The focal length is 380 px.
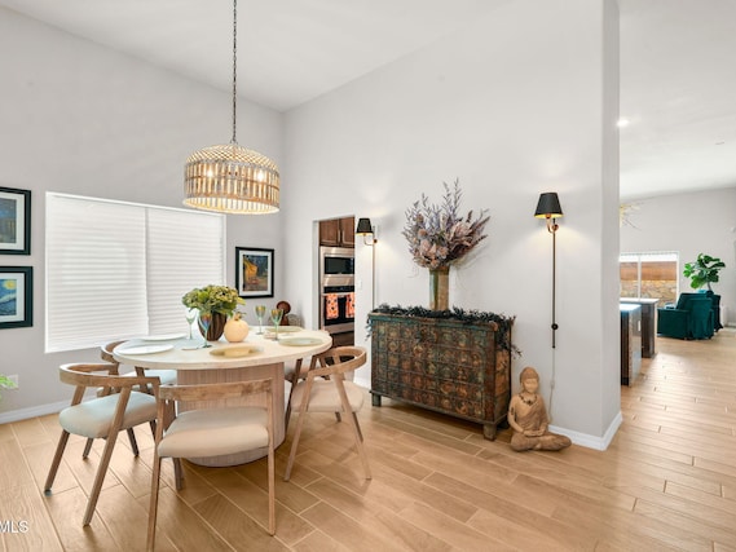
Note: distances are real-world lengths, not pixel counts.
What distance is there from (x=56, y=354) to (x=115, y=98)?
8.54 feet

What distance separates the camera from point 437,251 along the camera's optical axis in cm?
331

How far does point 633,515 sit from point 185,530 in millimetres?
2323

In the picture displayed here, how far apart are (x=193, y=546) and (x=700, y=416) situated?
13.7ft

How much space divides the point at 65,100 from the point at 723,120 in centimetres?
799

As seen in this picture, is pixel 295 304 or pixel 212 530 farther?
pixel 295 304

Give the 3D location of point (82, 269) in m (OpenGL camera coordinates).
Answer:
(-2.80, 0.06, -3.62)

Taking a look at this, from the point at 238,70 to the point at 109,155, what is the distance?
1.68 m

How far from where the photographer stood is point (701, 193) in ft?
31.3

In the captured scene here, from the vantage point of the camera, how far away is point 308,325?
16.8 ft

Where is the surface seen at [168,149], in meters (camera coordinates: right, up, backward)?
(-2.24, 1.42, -4.19)

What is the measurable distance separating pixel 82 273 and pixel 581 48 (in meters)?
4.78

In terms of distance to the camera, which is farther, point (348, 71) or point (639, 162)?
point (639, 162)

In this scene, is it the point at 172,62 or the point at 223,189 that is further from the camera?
the point at 172,62

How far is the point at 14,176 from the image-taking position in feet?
10.5

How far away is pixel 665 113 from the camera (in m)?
5.17

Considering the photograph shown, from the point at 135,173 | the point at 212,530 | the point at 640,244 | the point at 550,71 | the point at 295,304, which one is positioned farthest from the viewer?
the point at 640,244

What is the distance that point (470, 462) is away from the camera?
2647 mm

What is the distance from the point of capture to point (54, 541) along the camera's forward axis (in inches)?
69.4

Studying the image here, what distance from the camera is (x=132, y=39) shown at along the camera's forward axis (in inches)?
145

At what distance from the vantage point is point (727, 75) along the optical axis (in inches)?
168

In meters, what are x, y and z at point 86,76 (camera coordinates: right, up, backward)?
(-2.76, 1.95, -3.61)

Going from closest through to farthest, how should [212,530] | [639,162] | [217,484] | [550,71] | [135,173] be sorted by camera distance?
1. [212,530]
2. [217,484]
3. [550,71]
4. [135,173]
5. [639,162]
